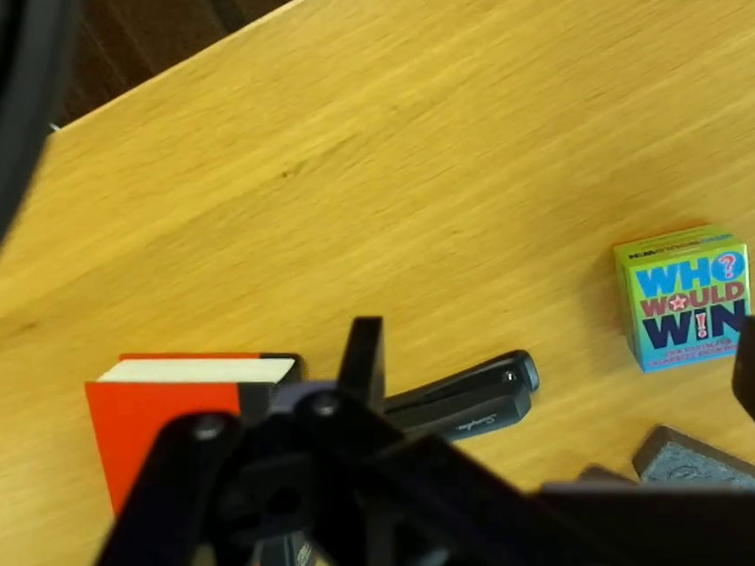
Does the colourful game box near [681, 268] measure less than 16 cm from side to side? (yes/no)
yes
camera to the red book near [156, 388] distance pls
~52.6 cm
